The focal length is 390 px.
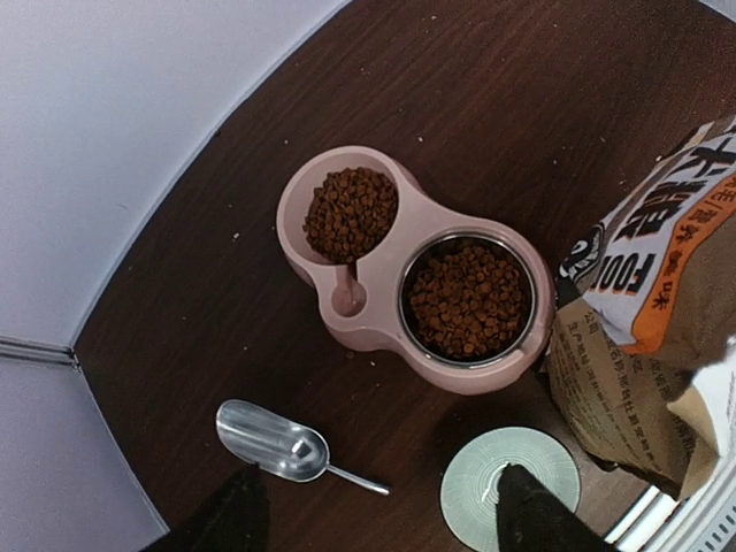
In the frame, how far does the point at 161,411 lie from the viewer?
440mm

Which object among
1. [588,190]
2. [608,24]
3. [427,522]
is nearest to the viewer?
[427,522]

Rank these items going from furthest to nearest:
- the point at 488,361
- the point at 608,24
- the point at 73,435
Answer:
the point at 73,435, the point at 608,24, the point at 488,361

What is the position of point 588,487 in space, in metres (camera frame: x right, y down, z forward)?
(0.192, 0.182, 0.286)

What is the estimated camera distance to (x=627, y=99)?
0.353 meters

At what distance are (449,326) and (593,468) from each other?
194 mm

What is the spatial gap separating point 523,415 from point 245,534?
0.299 m

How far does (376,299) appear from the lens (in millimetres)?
335

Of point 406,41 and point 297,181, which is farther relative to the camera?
point 406,41

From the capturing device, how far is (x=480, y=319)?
310 mm

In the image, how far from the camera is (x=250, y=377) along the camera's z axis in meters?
0.411

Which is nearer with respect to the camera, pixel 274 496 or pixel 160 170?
pixel 274 496

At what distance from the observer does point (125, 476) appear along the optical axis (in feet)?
1.431

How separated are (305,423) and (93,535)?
34.5 centimetres

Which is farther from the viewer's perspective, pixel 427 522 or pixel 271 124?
pixel 271 124

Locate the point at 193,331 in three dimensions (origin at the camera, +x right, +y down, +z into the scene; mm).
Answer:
(-233, 55, 449)

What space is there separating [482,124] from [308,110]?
0.231 metres

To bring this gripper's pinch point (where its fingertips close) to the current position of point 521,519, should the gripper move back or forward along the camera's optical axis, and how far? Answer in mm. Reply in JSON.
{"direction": "back", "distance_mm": 19}

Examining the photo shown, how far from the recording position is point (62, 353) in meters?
0.534

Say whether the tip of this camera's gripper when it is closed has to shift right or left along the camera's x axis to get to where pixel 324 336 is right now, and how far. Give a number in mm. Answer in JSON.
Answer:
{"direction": "left", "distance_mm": 56}

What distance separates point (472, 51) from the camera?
427 mm

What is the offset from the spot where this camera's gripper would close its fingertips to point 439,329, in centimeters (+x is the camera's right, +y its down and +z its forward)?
(5.1, -1.8, 23.0)

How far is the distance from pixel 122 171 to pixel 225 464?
1.423 ft

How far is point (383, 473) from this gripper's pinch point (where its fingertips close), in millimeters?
282

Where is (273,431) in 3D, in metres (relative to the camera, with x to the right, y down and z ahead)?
(-0.097, 0.133, 0.331)

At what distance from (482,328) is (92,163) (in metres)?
0.543

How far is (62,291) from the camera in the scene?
49.1 centimetres
